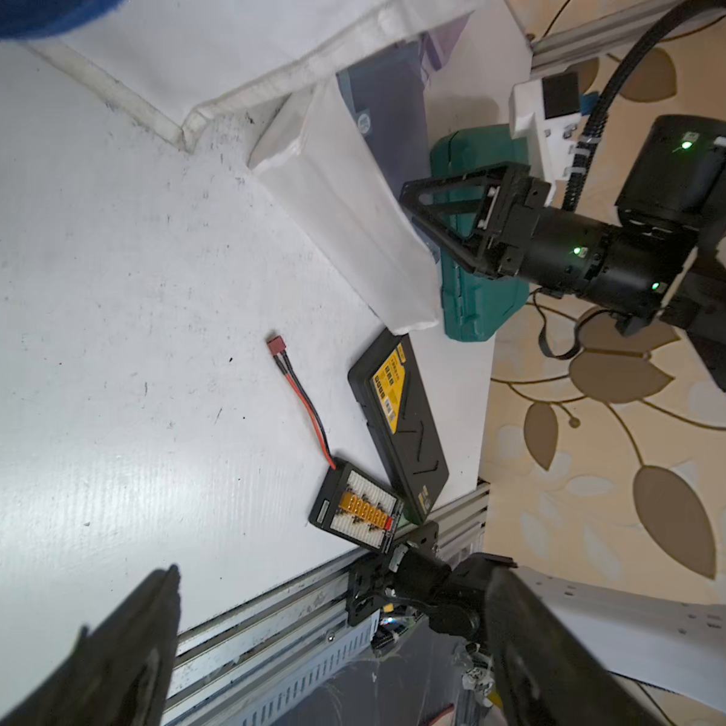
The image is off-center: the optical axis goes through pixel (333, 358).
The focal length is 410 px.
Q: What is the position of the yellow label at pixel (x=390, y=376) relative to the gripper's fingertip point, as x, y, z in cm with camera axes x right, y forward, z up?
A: (6.1, 34.0, 3.5)
